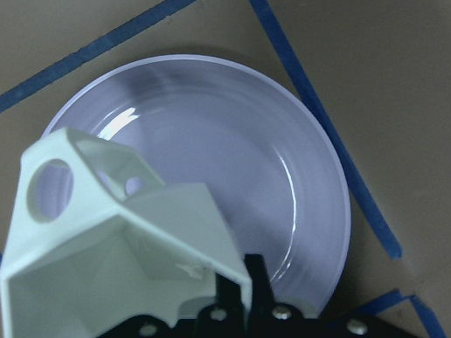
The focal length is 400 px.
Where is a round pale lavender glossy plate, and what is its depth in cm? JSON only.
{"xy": [211, 121], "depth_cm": 25.9}
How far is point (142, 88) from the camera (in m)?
0.251
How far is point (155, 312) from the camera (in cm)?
18.9
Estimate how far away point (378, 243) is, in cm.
26.6
